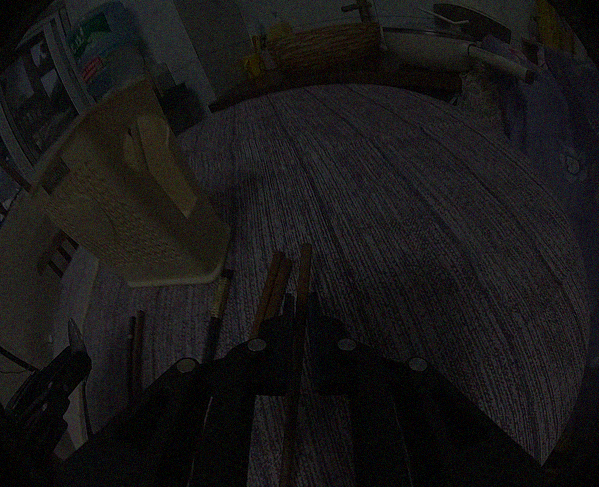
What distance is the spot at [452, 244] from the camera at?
13.9 cm
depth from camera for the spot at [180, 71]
58.9 cm
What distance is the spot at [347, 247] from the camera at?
16.3 cm
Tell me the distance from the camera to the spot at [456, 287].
12.1 cm
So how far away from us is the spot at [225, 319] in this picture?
15.1 cm
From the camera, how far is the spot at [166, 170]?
12.9 cm
